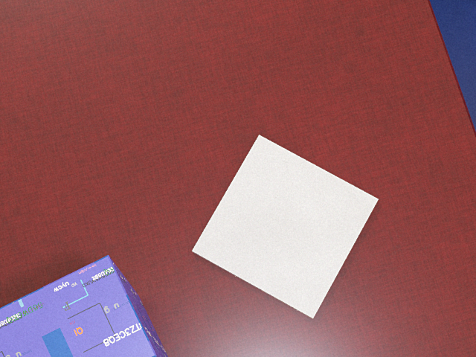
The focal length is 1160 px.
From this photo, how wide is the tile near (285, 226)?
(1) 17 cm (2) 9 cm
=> 2
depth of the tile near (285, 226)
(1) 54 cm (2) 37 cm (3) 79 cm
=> 3
